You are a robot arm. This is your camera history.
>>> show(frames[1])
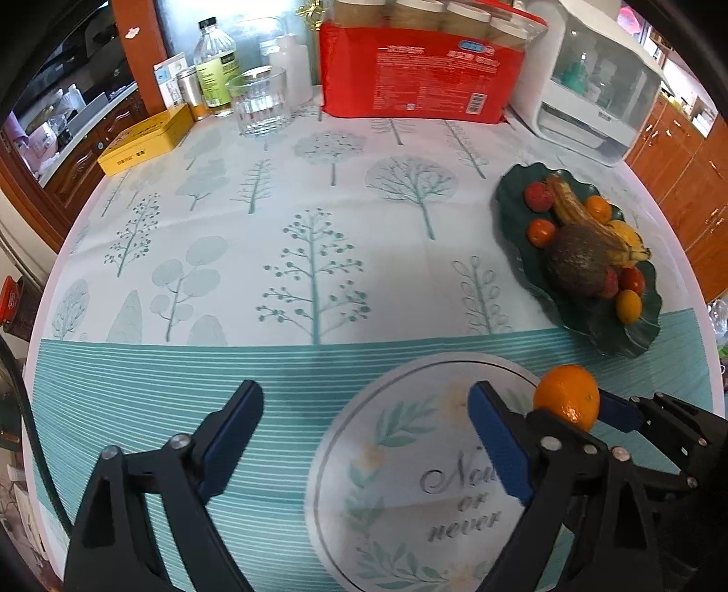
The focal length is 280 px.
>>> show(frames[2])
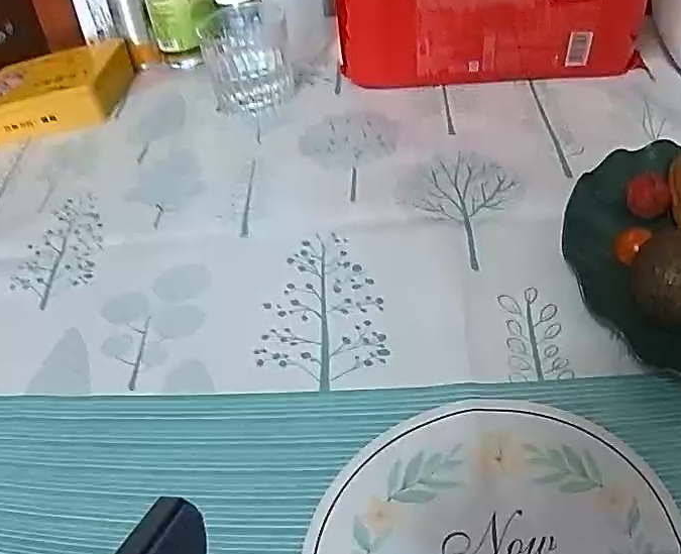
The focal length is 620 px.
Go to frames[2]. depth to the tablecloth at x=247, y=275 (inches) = 17
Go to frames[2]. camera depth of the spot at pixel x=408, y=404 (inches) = 14
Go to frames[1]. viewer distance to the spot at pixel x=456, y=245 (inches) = 9
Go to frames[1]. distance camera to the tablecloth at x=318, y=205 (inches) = 10
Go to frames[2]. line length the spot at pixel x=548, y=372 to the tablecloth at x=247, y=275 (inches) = 8
